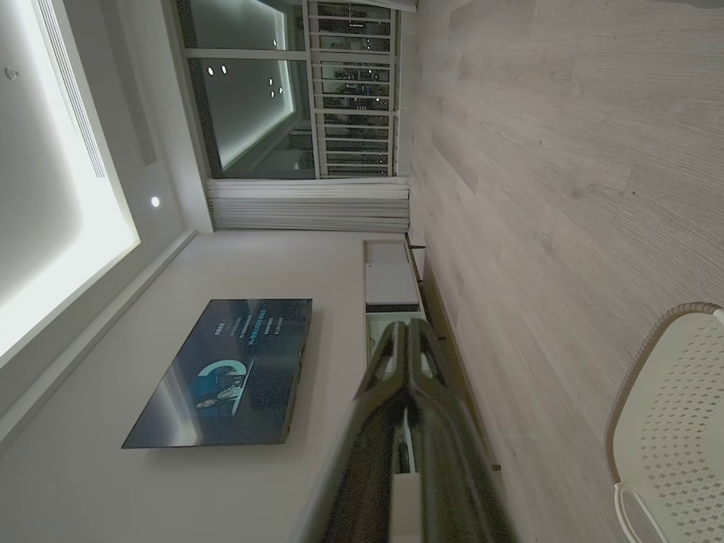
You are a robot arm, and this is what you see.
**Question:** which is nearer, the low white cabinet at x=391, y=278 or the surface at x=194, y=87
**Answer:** Pretty sure it's the low white cabinet at x=391, y=278.

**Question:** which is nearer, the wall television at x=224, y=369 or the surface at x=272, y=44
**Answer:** Pretty sure it's the wall television at x=224, y=369.

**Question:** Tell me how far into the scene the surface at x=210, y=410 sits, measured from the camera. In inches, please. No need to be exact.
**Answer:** About 73 inches from the camera.

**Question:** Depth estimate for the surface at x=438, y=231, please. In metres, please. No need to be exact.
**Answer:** I'd say 2.50 metres.

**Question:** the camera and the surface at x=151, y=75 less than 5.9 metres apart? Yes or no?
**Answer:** yes

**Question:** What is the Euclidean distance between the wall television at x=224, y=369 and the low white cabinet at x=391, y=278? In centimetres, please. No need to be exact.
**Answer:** They're about 110 centimetres apart.

